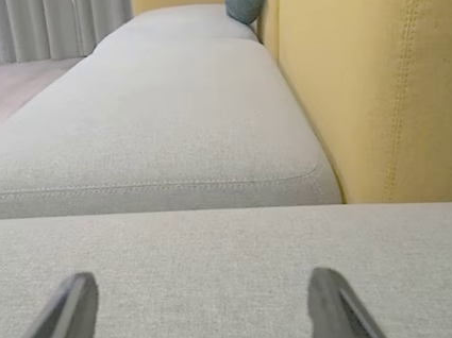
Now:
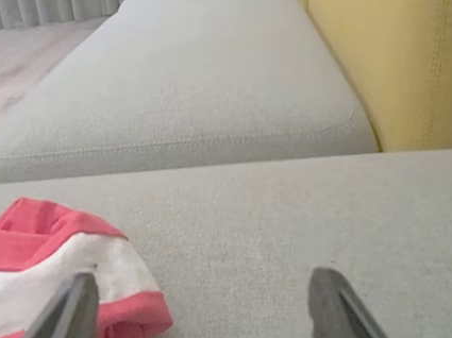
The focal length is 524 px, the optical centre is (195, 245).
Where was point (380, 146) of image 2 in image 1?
[343, 197]
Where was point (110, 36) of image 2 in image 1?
[82, 77]
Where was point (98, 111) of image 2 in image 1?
[63, 150]
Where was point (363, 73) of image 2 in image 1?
[328, 125]
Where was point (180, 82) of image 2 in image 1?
[148, 126]
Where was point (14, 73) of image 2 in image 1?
out of view
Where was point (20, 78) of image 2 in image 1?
out of view
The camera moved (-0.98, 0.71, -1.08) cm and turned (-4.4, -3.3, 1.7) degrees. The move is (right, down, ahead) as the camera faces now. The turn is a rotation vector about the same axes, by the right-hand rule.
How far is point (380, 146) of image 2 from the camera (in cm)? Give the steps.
In image 1: (343, 197)
Lens distortion: small
Without the rotation = (343, 197) rotated by (4.4, 3.3, -1.7) degrees = (376, 150)
Disparity in x = 376 − 380 = -4 px, too small to triangulate
Estimated depth ≈ 69.9 cm
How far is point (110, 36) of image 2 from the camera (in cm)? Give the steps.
In image 1: (82, 77)
Lens distortion: small
Without the rotation = (82, 77) rotated by (4.4, 3.3, -1.7) degrees = (105, 37)
Disparity in x = 105 − 110 = -5 px, too small to triangulate
Estimated depth ≈ 116.7 cm
